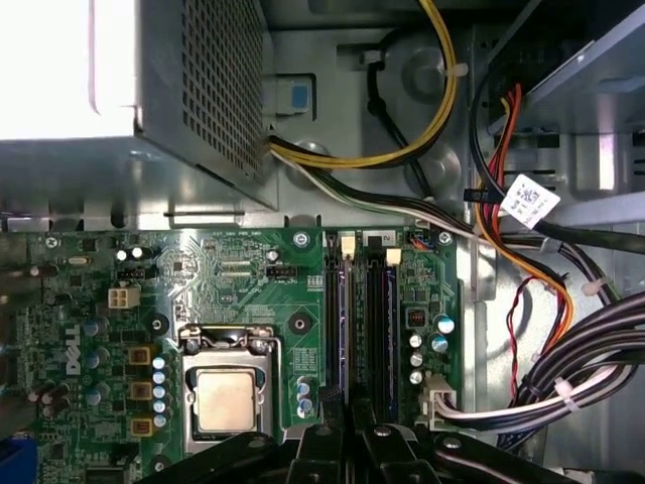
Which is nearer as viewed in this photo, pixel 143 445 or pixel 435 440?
pixel 435 440

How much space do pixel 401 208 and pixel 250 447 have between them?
133 mm

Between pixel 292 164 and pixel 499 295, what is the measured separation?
0.420 ft

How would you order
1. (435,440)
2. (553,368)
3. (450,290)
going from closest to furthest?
(435,440), (553,368), (450,290)

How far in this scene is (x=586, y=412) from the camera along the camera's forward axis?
215mm

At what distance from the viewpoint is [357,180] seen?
0.211 meters

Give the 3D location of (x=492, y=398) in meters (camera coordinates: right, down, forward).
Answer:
(0.092, 0.081, 0.212)

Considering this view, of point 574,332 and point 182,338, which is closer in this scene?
point 574,332

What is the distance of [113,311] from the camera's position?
8.10 inches

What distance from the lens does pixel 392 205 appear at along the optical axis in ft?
0.659

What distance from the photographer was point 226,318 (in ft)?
0.677

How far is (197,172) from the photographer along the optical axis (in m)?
0.098

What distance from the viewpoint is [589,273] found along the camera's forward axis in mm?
161

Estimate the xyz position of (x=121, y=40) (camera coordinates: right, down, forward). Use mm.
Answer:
(-32, -33, 64)

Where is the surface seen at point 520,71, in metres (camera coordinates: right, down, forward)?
(0.074, -0.065, 0.147)

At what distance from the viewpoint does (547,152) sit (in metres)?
0.205

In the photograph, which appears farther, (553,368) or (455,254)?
(455,254)

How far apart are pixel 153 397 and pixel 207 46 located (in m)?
0.174

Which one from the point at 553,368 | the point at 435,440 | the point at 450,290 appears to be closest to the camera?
the point at 435,440

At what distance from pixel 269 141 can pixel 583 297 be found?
18.4 cm

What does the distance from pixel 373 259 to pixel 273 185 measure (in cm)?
6.2

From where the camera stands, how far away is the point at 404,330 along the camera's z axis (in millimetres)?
196

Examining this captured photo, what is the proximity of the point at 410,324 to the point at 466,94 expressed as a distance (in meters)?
0.124
